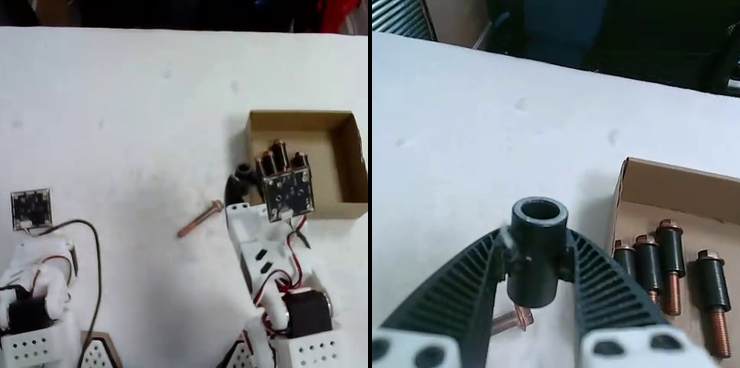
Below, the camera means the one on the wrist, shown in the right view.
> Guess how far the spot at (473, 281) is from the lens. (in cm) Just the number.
10.3
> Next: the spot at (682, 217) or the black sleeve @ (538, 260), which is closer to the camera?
black sleeve @ (538, 260)
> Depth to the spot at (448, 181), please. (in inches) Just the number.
13.4
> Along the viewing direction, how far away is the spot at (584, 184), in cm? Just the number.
35.5
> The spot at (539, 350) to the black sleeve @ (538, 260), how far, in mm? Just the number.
152
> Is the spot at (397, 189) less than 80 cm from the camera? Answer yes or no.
Yes
